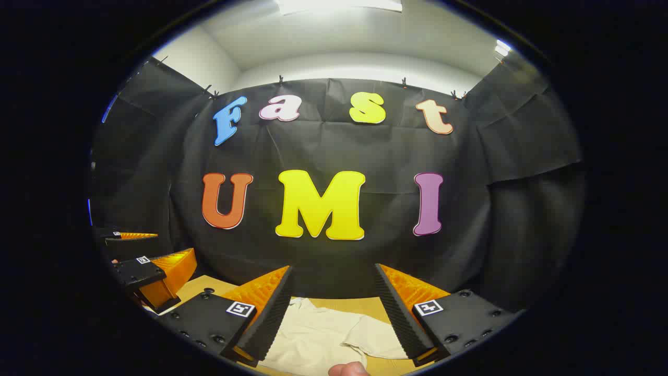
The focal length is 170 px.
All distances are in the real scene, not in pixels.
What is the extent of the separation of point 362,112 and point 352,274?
88.1 cm

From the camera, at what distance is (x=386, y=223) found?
63.9 cm

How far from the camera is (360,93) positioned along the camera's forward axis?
0.80m

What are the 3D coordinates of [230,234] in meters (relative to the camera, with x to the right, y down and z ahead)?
(-0.492, 0.225, 0.659)

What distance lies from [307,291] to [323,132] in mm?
835

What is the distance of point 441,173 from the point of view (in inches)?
26.13

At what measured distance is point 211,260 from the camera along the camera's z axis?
0.64 m

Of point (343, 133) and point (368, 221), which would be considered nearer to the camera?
point (368, 221)

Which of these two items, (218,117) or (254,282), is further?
(218,117)

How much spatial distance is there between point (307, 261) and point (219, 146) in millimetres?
823

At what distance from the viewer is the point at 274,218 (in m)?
0.66

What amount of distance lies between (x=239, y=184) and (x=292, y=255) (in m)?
0.44

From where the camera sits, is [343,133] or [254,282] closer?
[254,282]

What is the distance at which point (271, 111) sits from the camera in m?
0.78

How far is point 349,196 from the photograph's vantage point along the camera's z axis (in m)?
0.66

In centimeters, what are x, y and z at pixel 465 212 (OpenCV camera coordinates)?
(63.2, 11.1, 61.6)

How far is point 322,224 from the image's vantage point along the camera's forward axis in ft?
2.12

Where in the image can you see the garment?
(318, 334)
